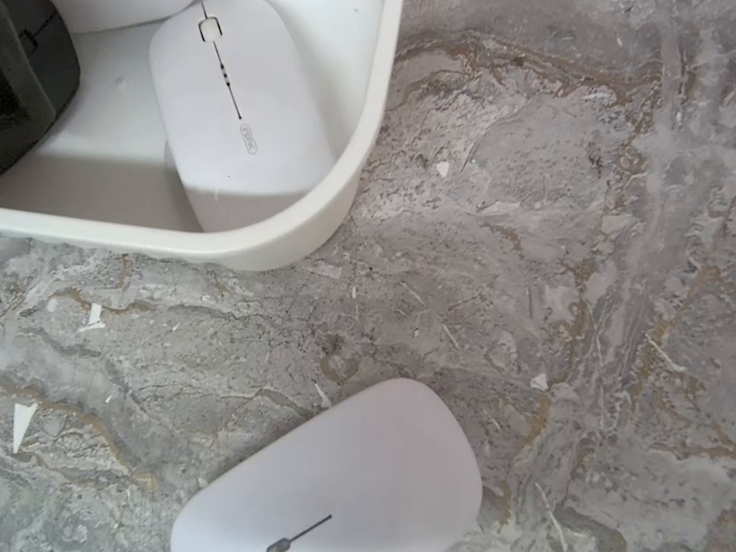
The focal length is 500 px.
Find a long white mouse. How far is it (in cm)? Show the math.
Pixel: (250, 148)
Edges: (165, 133), (307, 83)
Size in pixels = sqrt((307 - 165)**2 + (133 - 83)**2) = 151 px
Actual size ~ 5.6 cm
Distance from the camera = focal length * actual size / size in pixels = 500 * 5.6 / 151 = 18.5 cm
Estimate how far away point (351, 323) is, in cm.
20.1
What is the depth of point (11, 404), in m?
0.21
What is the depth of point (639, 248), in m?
0.19
